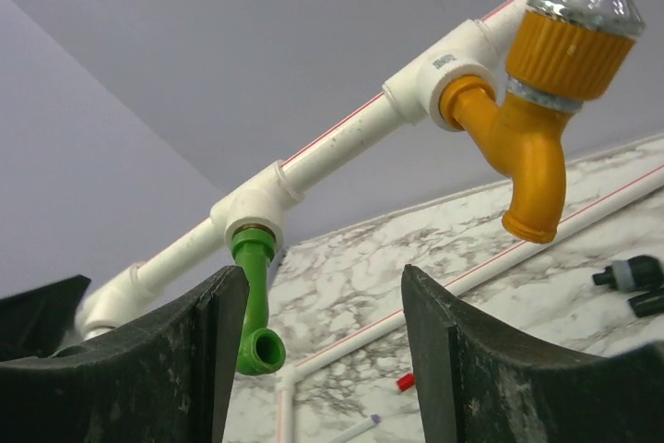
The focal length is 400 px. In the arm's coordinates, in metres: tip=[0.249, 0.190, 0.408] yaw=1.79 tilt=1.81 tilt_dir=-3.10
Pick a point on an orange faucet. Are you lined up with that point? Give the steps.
Orange faucet: at (529, 138)
Going straight down, the gripper lands: below the image
Gap right in the image ≈ 0.087 m
Gap up in the image ≈ 0.027 m
Image right, in the arm's axes = (cos(yaw), sin(yaw)) = (cos(1.79), sin(1.79)) = (-0.217, 0.976)
Image up, in the arm's axes = (-sin(yaw), cos(yaw)) = (-0.976, -0.217)
Move = gap right × image right + gap up × image up = 0.087 × (-0.217, 0.976) + 0.027 × (-0.976, -0.217) = (-0.045, 0.079) m
New position = tip + move = (0.249, 0.190) + (-0.045, 0.079) = (0.204, 0.269) m
Distance to move = √((-0.045)² + 0.079²) = 0.091 m
Lined up (within 0.02 m)? 0.091 ≥ 0.02, so no
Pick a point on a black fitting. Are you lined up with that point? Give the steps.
Black fitting: at (631, 274)
Going straight down, the gripper lands: below the image
Gap right in the image ≈ 0.154 m
Gap up in the image ≈ 0.224 m
Image right, in the arm's axes = (cos(yaw), sin(yaw)) = (cos(1.79), sin(1.79)) = (-0.217, 0.976)
Image up, in the arm's axes = (-sin(yaw), cos(yaw)) = (-0.976, -0.217)
Move = gap right × image right + gap up × image up = 0.154 × (-0.217, 0.976) + 0.224 × (-0.976, -0.217) = (-0.252, 0.102) m
New position = tip + move = (0.249, 0.190) + (-0.252, 0.102) = (-0.003, 0.292) m
Distance to move = √((-0.252)² + 0.102²) = 0.272 m
Lined up (within 0.02 m)? 0.272 ≥ 0.02, so no
